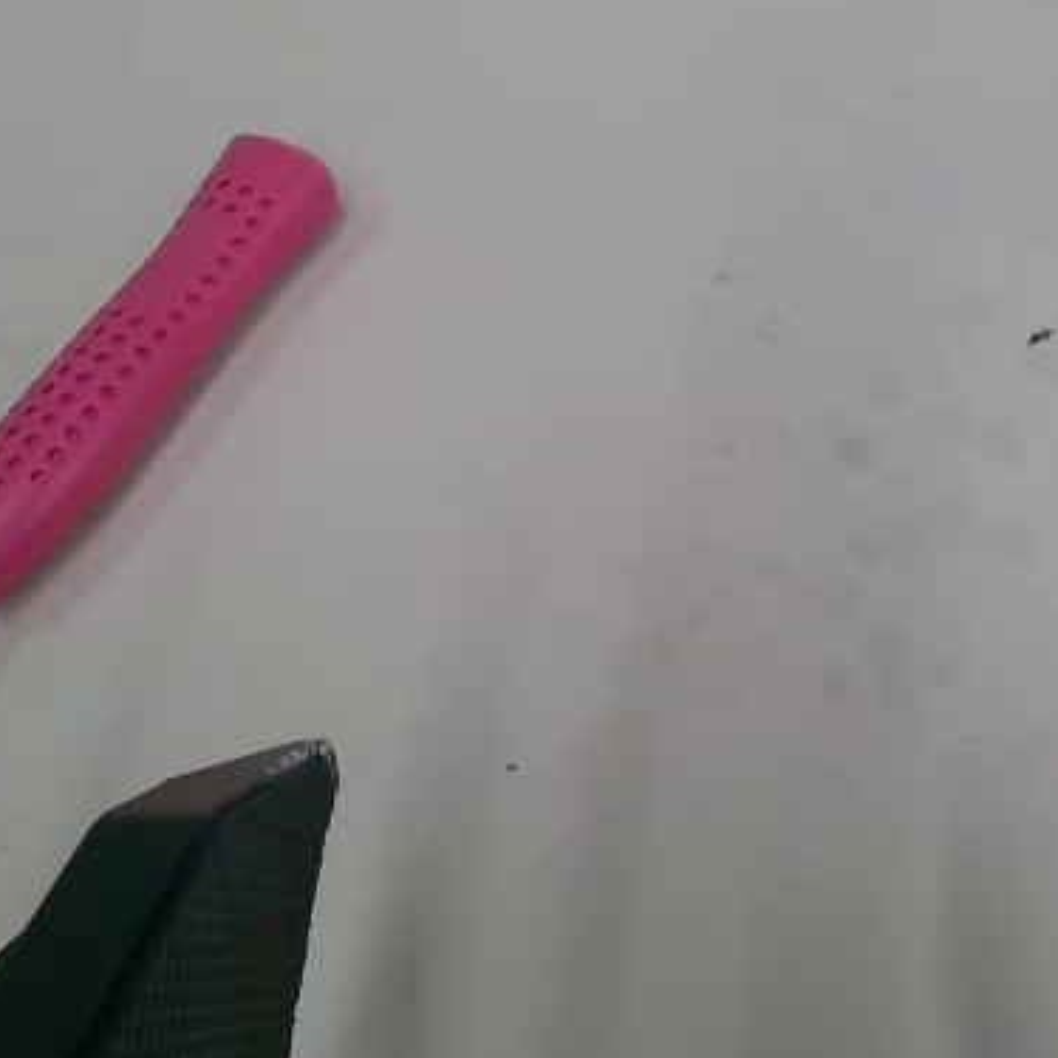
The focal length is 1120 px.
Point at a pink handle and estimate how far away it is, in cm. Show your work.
Position in the image: (46, 465)
Edge pixels: (79, 334), (168, 408)
Size in the image = √((168 - 79)² + (408 - 334)²) = 116 px
Actual size ≈ 2.0 cm
Distance = focal length × actual size / size in the image = 1120 × 2.0 / 116 = 19.3 cm
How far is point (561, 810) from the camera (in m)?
0.17
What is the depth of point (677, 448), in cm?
19.4
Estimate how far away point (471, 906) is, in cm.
16.0
